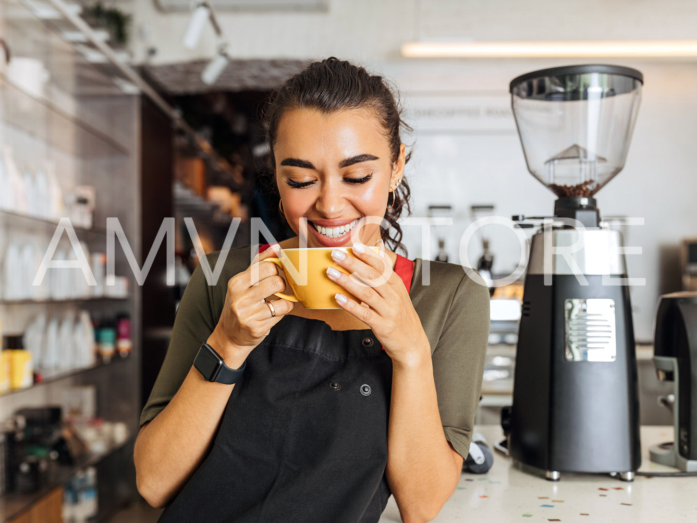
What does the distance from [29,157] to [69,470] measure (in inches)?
54.2

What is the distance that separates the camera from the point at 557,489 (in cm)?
104

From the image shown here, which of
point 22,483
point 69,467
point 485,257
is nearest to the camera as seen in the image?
point 22,483

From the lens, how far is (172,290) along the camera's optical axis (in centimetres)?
438

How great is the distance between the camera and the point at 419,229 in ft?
12.5

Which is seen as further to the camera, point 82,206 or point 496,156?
point 496,156

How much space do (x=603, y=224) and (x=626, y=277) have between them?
0.36ft

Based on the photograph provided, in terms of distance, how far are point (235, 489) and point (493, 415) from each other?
213 centimetres

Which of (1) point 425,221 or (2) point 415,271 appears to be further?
(1) point 425,221

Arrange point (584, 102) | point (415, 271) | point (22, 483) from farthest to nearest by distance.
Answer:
1. point (22, 483)
2. point (584, 102)
3. point (415, 271)

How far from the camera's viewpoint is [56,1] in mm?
2577

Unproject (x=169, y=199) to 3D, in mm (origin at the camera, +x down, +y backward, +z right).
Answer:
(-425, -4220, -1237)

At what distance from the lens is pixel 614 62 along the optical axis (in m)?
3.54

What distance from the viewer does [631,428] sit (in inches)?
42.3

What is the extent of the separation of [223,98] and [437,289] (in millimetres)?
5184

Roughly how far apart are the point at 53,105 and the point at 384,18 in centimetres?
193

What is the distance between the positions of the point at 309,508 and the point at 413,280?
0.39 m

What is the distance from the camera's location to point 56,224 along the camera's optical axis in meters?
2.79

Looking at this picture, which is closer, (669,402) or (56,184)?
(669,402)

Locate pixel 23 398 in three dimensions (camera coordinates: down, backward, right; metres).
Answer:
(0.54, -2.43, -1.30)

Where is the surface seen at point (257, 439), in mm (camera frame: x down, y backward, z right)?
(245, -842, -125)

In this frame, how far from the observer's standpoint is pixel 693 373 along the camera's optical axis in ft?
3.65

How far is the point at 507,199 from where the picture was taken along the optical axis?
3843 millimetres
